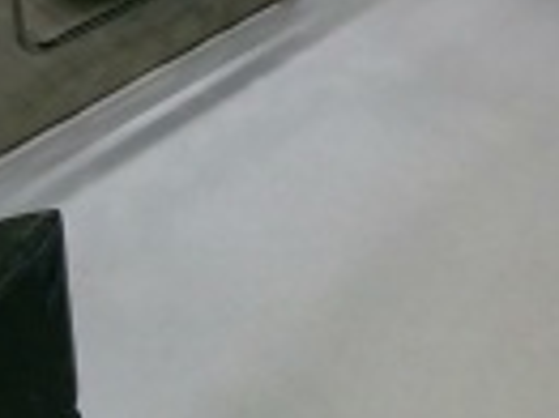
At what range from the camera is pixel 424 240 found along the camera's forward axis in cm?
26.0

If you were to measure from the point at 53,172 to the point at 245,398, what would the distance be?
8.7cm

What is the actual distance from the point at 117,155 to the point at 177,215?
0.090 feet

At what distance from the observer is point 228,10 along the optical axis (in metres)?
0.300

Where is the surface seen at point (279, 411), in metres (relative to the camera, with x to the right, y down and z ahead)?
(0.000, 0.048, 0.222)

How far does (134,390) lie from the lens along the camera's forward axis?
22.2 centimetres

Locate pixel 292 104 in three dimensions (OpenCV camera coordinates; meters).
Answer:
(0.004, -0.033, 0.290)

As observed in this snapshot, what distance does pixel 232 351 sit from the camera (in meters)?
0.231

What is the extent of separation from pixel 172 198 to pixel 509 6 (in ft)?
0.506

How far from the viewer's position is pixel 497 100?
301 mm

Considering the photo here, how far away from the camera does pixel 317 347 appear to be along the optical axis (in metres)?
0.234

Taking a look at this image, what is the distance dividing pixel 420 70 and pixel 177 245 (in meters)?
0.109

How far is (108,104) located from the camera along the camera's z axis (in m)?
0.282

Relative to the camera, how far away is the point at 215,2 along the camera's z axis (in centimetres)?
29.1

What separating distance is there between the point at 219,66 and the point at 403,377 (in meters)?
0.121

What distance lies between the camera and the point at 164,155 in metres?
0.271

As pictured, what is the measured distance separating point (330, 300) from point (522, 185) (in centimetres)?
7.6

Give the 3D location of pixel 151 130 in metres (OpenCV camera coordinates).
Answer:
(-0.037, -0.023, 0.277)
